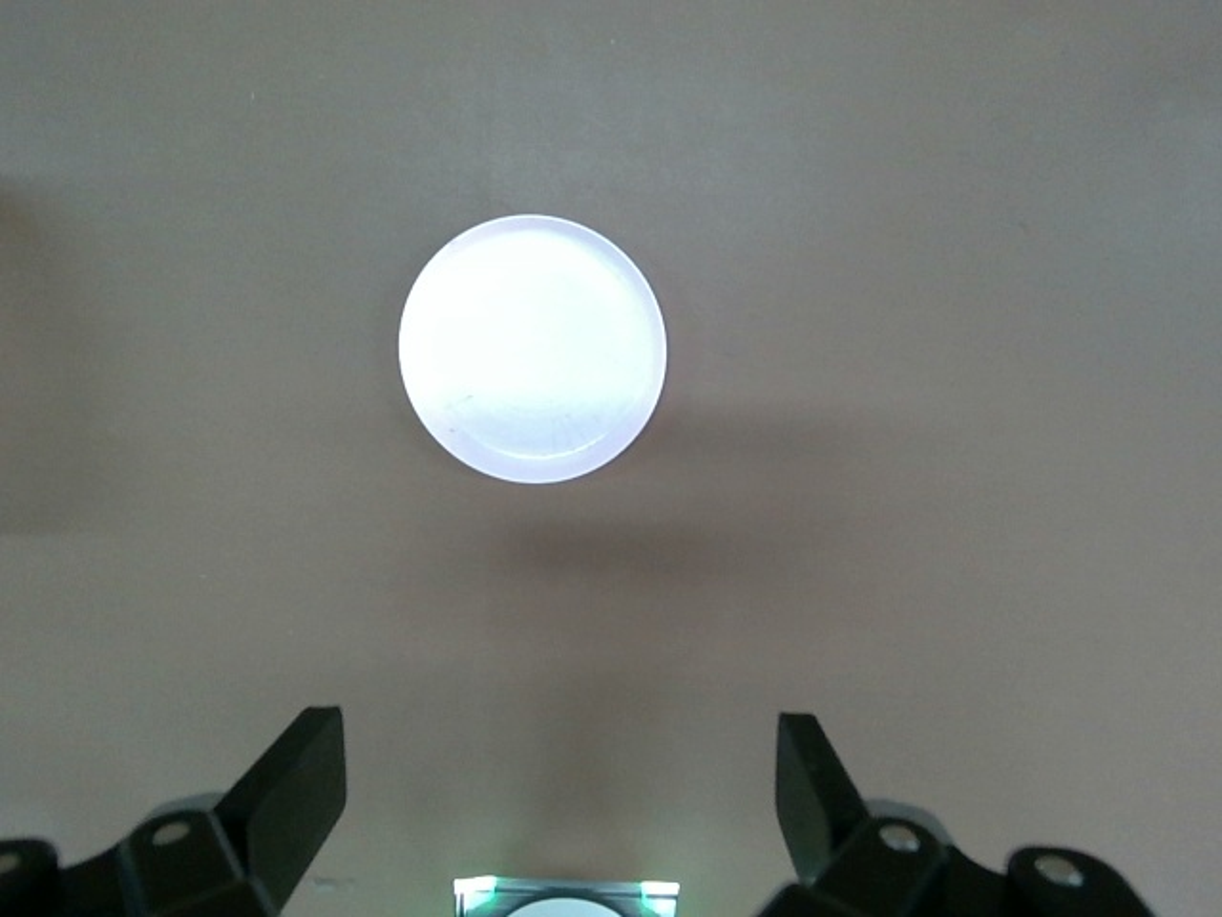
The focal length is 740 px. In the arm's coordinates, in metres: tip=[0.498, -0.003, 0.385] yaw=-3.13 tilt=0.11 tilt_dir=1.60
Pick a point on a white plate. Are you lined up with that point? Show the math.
White plate: pixel (533, 350)
Where the gripper would land: (594, 428)
Offset right in the image ≈ -0.041 m
Offset up in the image ≈ 0.056 m
Image right, in the arm's axes = (cos(yaw), sin(yaw)) = (cos(-3.13), sin(-3.13)) = (-1.000, -0.012)
Image up, in the arm's axes = (-sin(yaw), cos(yaw)) = (0.012, -1.000)
Move = offset right × image right + offset up × image up = -0.041 × (-1.000, -0.012) + 0.056 × (0.012, -1.000) = (0.042, -0.056) m
Goal = tip + move = (0.498, -0.003) + (0.042, -0.056) = (0.540, -0.059) m
Length of the move = √(0.042² + (-0.056)²) = 0.070 m
Lined up (within 0.02 m)? 0.070 ≥ 0.02, so no
